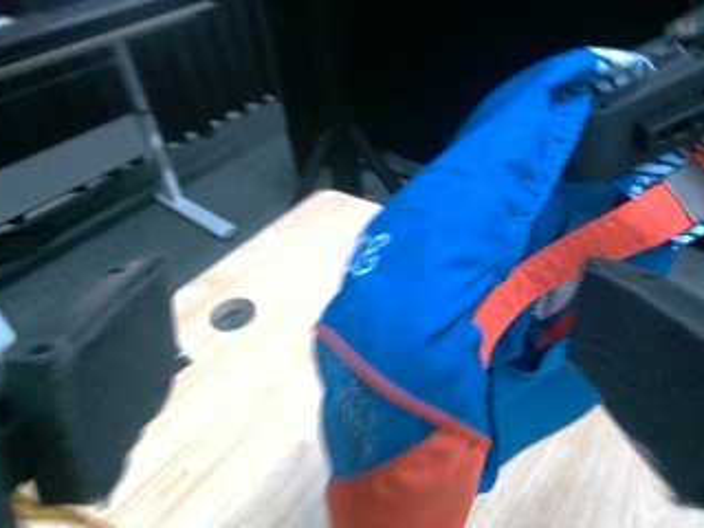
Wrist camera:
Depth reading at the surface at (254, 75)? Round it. Approximately 2.5 m
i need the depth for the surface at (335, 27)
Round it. Approximately 1.3 m
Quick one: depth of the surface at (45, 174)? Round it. Approximately 1.5 m
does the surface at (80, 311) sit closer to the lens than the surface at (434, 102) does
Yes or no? Yes
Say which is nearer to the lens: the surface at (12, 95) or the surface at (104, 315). The surface at (104, 315)
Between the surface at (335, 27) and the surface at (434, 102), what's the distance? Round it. Approximately 0.4 m
